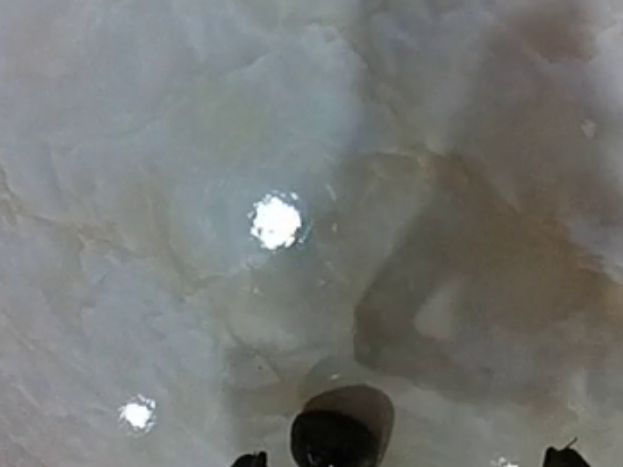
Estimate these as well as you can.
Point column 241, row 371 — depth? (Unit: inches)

approximately 5in

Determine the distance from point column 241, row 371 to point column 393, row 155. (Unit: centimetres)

approximately 6cm

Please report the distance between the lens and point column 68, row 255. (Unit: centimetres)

approximately 13cm

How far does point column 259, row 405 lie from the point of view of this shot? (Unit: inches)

approximately 5in

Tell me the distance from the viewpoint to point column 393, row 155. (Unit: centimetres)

approximately 10cm

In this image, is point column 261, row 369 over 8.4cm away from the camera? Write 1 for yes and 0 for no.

1

